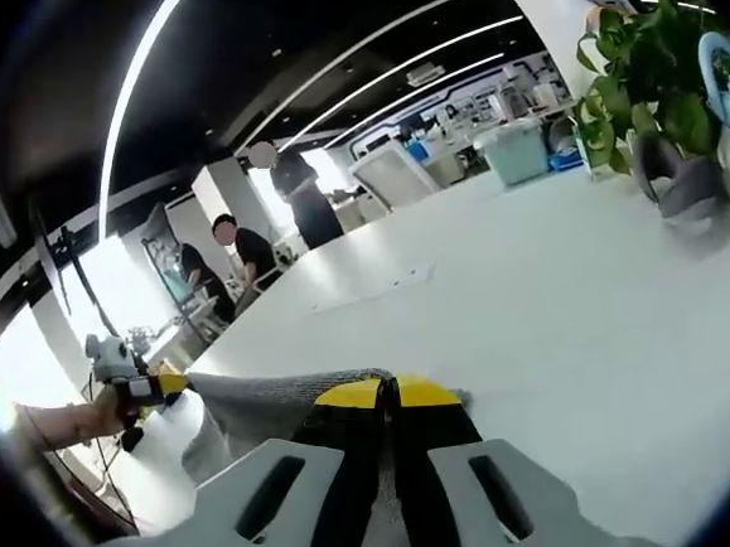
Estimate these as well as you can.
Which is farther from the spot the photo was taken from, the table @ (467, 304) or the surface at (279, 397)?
table @ (467, 304)
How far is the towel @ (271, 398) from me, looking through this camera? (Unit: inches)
7.2
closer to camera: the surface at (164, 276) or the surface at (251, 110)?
surface at (164, 276)
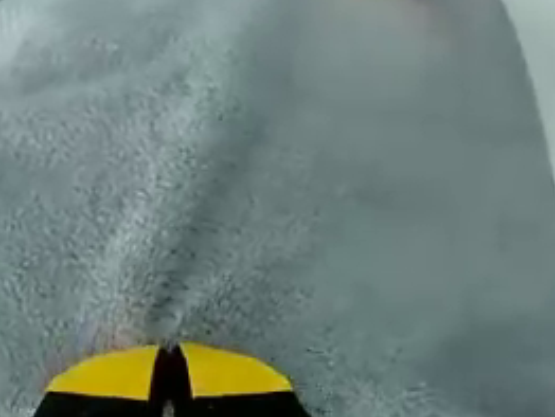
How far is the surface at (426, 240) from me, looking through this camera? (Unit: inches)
6.0
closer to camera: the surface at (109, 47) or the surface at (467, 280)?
surface at (467, 280)
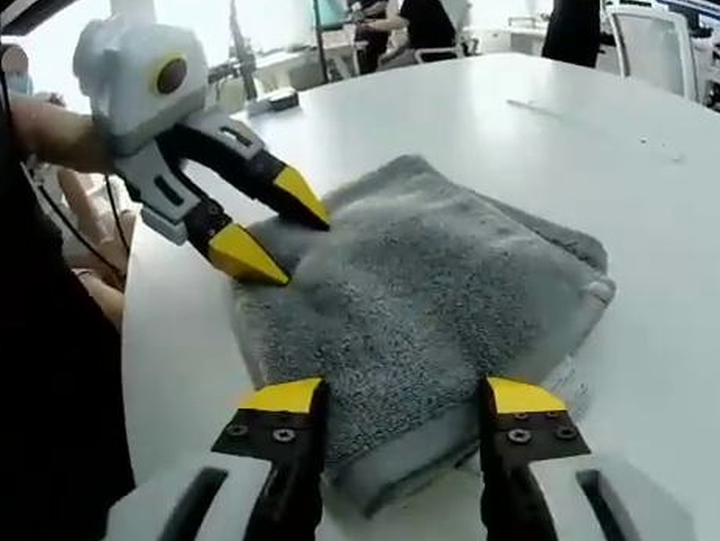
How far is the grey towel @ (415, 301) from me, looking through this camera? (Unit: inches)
5.5
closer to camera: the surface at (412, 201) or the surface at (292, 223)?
surface at (412, 201)
